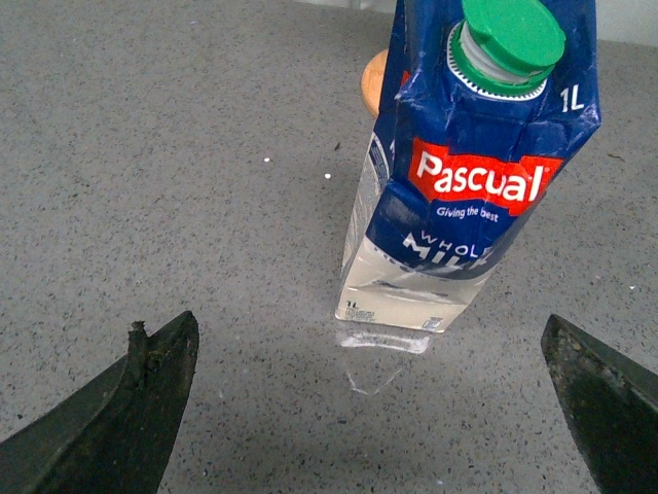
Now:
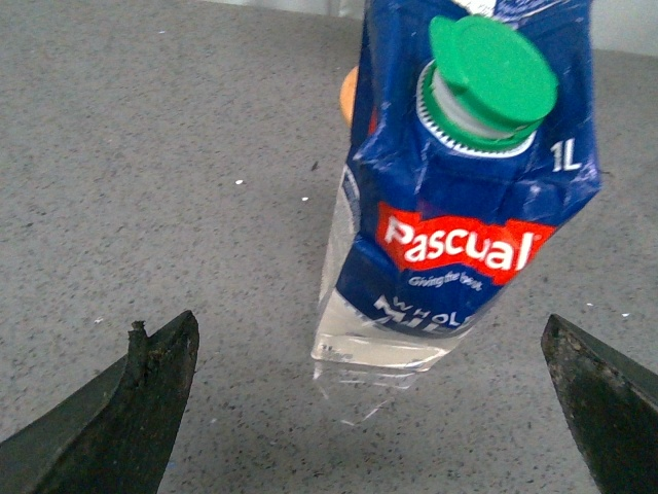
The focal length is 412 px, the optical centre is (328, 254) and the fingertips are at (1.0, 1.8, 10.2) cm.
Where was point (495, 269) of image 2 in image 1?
[510, 200]
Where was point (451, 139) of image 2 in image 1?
[475, 85]
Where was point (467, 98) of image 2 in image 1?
[490, 46]
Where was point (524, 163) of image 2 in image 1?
[537, 107]
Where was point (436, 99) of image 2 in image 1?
[463, 51]
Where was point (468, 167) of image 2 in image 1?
[489, 109]
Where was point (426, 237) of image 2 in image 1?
[452, 171]
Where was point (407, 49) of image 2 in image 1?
[439, 11]
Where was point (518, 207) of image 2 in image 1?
[531, 145]
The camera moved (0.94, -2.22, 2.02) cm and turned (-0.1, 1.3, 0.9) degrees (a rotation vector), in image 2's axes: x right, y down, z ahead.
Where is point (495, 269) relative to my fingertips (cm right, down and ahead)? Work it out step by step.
Same point in image 1: (510, 200)
Lens distortion: small
Without the rotation = (510, 200) rotated by (0.1, -1.3, -0.9) degrees = (498, 197)
Disparity in y = 197 - 269 = -72 px
Pixels from centre = 197 - 254 = -57 px
Depth = (focal length * move down - pixels from centre * move ahead) / disparity = (412 * (-2.22) - (-57) * 2.02) / (-72) = (-914.64 - (-115.14)) / (-72) = -799.5 / (-72) = 11.1 cm
Right of the camera = (x - centre x) * depth / focal length = (495 - 328) * 11.1 / 412 = 4.5 cm
Down from the camera = (y - centre y) * depth / focal length = (269 - 254) * 11.1 / 412 = 0.4 cm
Offset = (right, down, depth) - fingertips = (4.5, 0.4, 11.1) - (1.0, 1.8, 10.2) = (3.5, -1.4, 0.9) cm
Between the fingers? no
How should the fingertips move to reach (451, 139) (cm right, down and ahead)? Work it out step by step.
Same point in image 1: (475, 85)
Lens distortion: small
Without the rotation = (475, 85) rotated by (0.1, -1.3, -0.9) degrees = (462, 83)
Disparity in y = 83 - 139 = -56 px
Pixels from centre = 83 - 254 = -171 px
Depth = (focal length * move down - pixels from centre * move ahead) / disparity = (412 * (-2.22) - (-171) * 2.02) / (-56) = (-914.64 - (-345.42)) / (-56) = -569.22 / (-56) = 10.2 cm
Right of the camera = (x - centre x) * depth / focal length = (451 - 328) * 10.2 / 412 = 3.0 cm
Down from the camera = (y - centre y) * depth / focal length = (139 - 254) * 10.2 / 412 = -2.8 cm
Offset = (right, down, depth) - fingertips = (3.0, -2.8, 10.2) - (1.0, 1.8, 10.2) = (2.0, -4.6, 0.0) cm
Between the fingers? no
